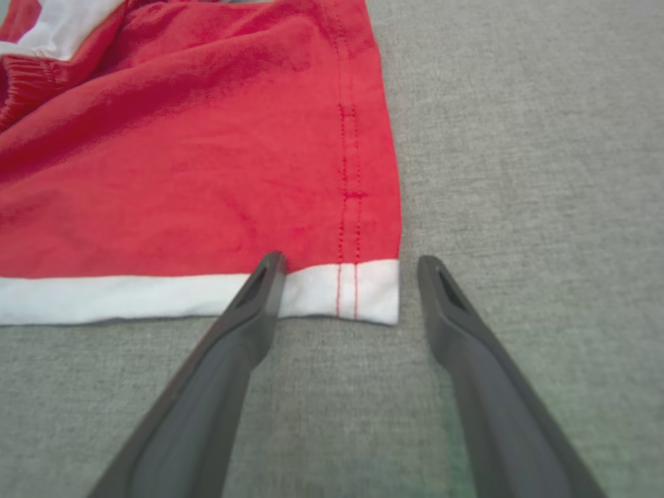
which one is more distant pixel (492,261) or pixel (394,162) pixel (394,162)
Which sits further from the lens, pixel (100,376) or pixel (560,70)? pixel (560,70)
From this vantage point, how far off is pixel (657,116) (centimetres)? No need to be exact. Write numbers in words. eleven centimetres
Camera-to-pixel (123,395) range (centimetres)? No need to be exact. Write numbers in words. ten centimetres
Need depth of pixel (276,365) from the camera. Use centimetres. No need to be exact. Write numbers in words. nine centimetres
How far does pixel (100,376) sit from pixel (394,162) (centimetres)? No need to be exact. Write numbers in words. eleven centimetres
